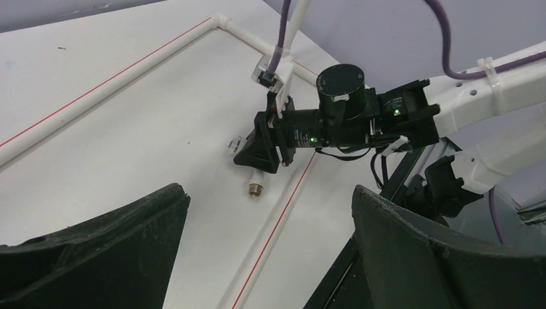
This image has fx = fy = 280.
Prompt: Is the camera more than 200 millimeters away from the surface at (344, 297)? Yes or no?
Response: Yes

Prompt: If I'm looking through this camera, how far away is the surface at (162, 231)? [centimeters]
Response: Around 11.8 centimeters

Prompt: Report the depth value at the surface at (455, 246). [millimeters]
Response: Around 69 millimeters

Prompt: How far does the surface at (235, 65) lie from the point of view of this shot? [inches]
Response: Around 25.6 inches

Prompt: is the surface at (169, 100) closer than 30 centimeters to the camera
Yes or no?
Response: No

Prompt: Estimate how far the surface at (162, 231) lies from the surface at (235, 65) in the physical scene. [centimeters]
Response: Around 58.8 centimeters

